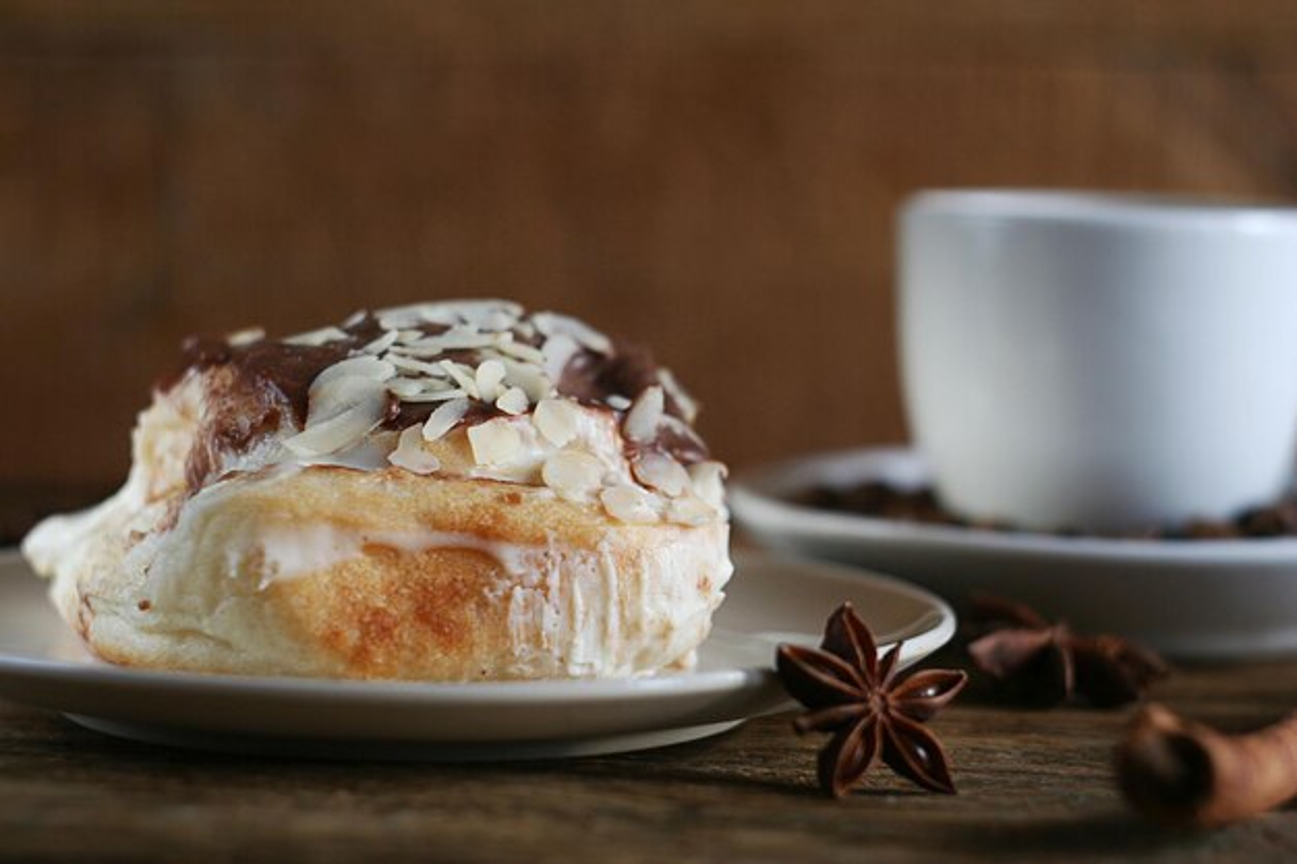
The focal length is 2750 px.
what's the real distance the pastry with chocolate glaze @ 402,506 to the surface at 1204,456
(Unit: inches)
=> 8.4 in
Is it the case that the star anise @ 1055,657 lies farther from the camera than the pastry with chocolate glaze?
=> Yes
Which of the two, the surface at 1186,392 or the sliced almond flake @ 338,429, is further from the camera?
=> The surface at 1186,392
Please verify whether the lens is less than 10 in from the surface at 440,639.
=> No
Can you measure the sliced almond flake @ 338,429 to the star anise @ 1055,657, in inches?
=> 5.4 in
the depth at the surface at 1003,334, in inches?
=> 22.0 in
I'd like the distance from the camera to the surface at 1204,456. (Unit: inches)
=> 21.9 in
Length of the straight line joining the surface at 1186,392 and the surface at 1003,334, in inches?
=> 1.5 in
